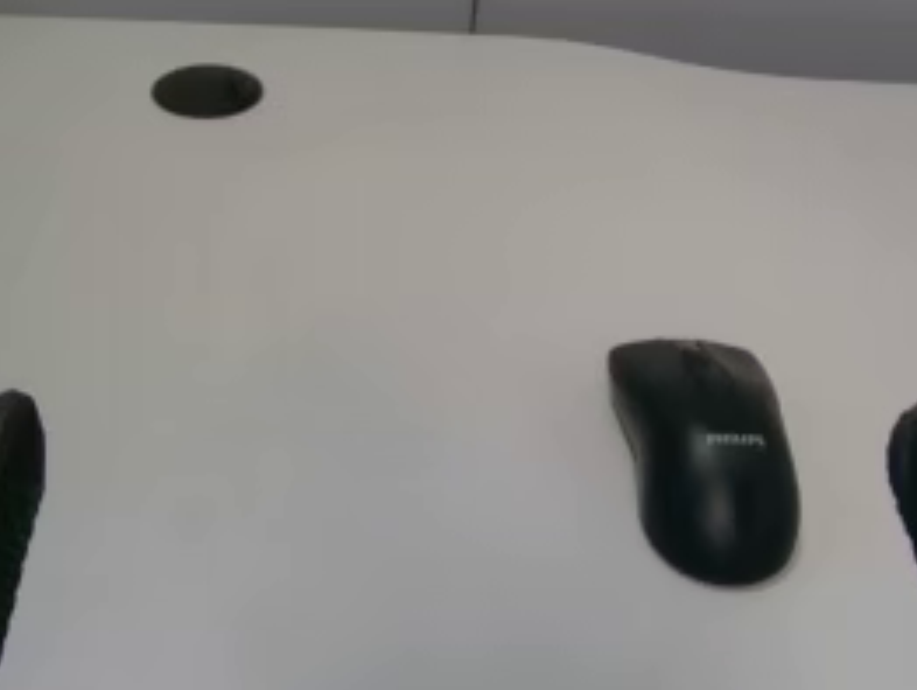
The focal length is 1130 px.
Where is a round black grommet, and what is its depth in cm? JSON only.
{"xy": [201, 92], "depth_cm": 60.0}
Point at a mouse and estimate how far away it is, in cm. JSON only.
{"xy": [691, 387], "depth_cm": 40.5}
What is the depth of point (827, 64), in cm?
70.4
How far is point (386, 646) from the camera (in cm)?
35.9
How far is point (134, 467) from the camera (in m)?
0.409
